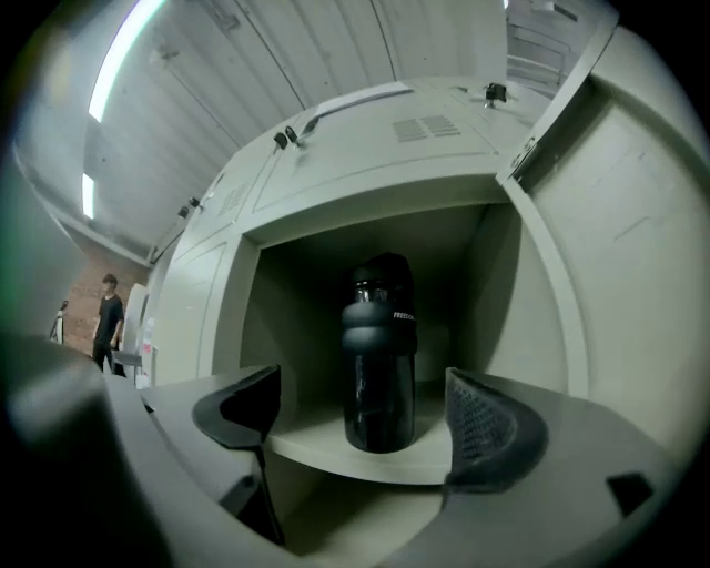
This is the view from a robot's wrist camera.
distance from the black bottle seen at x=379, y=356 to pixel x=300, y=144 is roughly 0.322 metres
distance from pixel x=245, y=359 to pixel x=240, y=198 is roughly 0.232 metres
distance from pixel x=372, y=154 to pixel x=261, y=202 is roughly 0.140 metres
